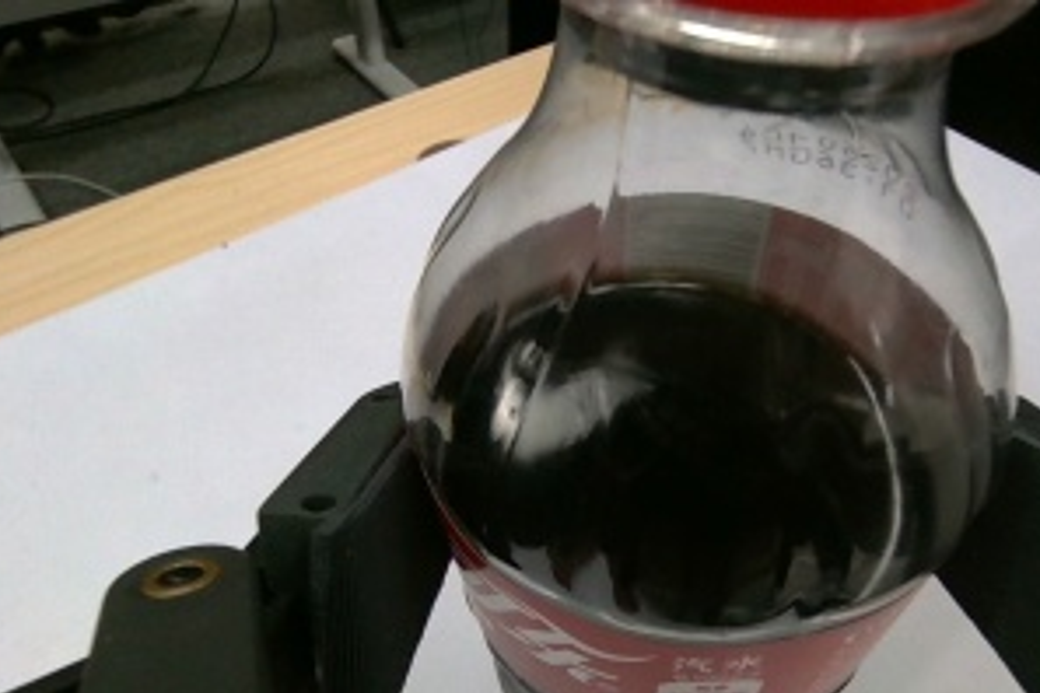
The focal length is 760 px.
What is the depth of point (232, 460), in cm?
28.5
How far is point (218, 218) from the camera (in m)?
0.397
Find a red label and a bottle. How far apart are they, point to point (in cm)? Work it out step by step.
Red label: pixel (660, 691), depth ≈ 8.0 cm
Bottle: pixel (709, 358), depth ≈ 6.6 cm
Gap in the image plane ≈ 3.4 cm
Depth gap = 8.0 − 6.6 = 1.4 cm
Straight-line distance = √(gap in the image plane² + depth gap²) = √(3.4² + 1.4²) = 3.7 cm
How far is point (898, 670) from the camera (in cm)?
25.4
